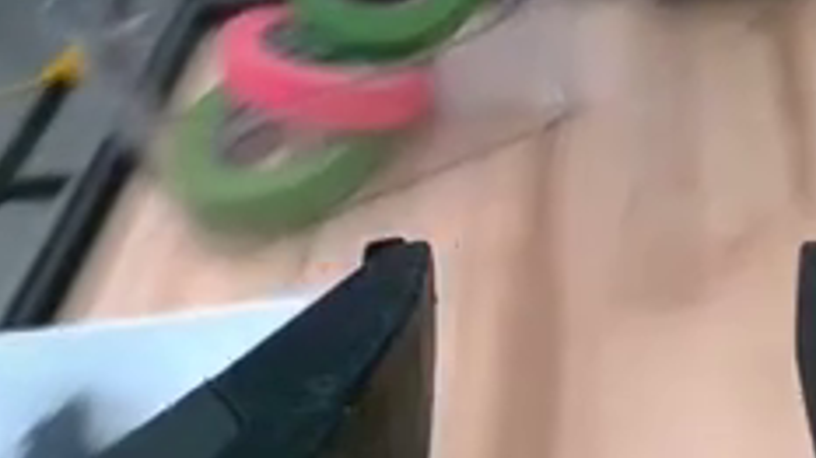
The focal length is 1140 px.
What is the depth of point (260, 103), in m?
0.610
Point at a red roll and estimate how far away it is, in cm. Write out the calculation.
Position in the image: (313, 92)
Opposite edges: (223, 40), (417, 120)
Size in the image = √((417 - 223)² + (120 - 40)²) = 210 px
True size ≈ 11.6 cm
Distance = focal length × true size / size in the image = 1140 × 11.6 / 210 = 63.0 cm
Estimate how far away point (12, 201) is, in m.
2.089
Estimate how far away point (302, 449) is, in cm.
6.5
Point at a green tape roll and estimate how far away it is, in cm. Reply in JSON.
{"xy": [408, 26], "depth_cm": 63.1}
